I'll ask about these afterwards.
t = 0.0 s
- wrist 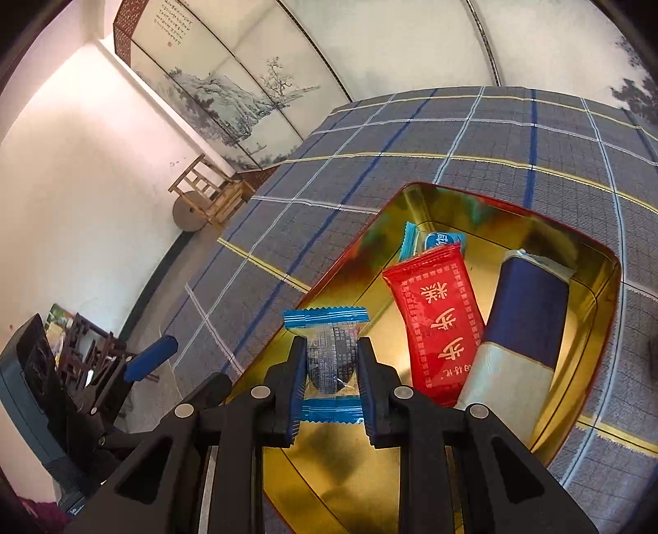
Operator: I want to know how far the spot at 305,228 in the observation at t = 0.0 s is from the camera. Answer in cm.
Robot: 31.6
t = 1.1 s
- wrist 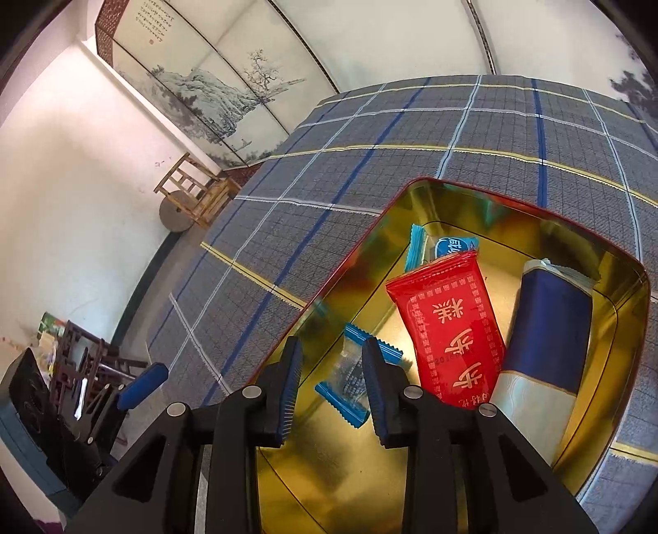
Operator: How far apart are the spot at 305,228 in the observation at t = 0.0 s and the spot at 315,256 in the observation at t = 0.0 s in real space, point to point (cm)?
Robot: 5.8
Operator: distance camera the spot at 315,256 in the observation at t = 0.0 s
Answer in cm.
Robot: 27.6
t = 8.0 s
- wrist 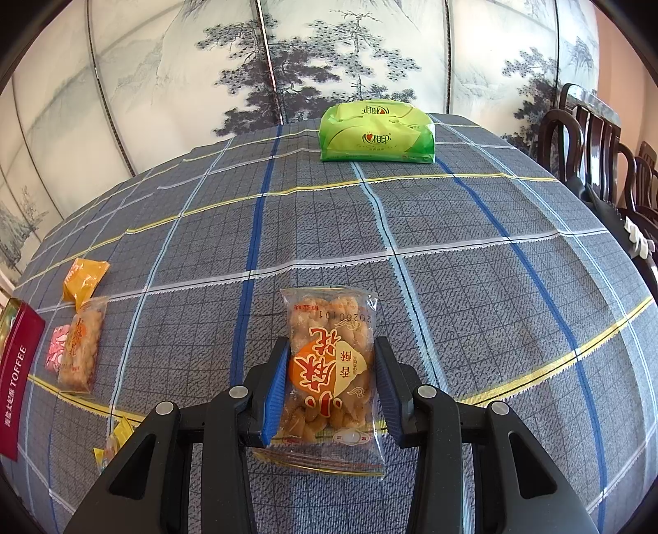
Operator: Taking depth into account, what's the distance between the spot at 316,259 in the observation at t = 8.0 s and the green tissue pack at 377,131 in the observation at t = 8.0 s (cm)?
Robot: 17.5
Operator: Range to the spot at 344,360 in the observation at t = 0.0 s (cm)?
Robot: 11.1
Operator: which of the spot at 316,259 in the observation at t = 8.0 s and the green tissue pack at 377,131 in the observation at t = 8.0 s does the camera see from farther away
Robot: green tissue pack at 377,131 in the observation at t = 8.0 s
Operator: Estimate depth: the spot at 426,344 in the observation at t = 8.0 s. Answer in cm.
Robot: 12.7
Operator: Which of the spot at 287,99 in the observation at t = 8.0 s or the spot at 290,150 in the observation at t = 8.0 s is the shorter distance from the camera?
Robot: spot at 290,150 in the observation at t = 8.0 s
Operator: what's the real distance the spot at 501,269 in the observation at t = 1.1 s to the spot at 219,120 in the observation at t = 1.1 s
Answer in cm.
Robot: 156.1
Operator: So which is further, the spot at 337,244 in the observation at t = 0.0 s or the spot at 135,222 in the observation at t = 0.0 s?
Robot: spot at 135,222 in the observation at t = 0.0 s
